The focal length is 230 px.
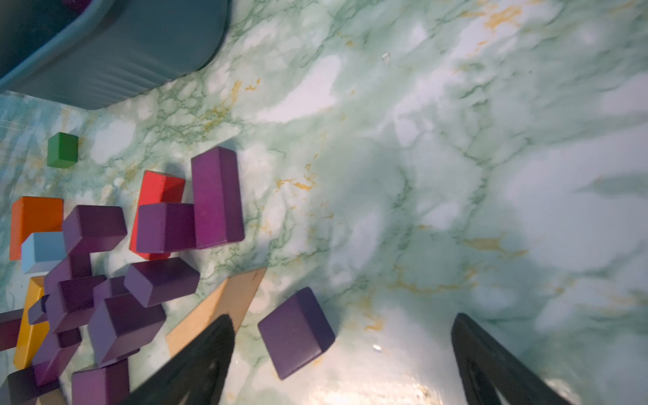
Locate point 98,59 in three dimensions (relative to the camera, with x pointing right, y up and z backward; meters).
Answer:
(-0.163, 0.088, -0.154)

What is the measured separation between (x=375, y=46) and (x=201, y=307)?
0.161m

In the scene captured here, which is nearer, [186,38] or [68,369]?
[186,38]

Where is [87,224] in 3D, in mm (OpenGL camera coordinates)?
(-203, -20, -184)

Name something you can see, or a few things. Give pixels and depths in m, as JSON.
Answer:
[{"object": "cube", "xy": [296, 331], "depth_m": 0.111}]

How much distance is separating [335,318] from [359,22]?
0.512 ft

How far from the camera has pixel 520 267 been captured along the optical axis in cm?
9.3

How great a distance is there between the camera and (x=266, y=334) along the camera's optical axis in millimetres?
118

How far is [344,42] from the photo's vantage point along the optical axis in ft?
0.439

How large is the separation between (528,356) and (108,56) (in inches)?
10.99

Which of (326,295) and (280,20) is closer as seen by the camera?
(326,295)

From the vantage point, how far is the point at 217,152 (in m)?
0.146

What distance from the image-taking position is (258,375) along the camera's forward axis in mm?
136

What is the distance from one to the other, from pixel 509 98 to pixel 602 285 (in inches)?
3.02

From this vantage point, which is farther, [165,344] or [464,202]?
[165,344]

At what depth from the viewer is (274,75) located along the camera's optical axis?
0.152m

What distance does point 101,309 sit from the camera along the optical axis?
0.154 meters

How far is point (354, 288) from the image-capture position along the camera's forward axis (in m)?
0.118
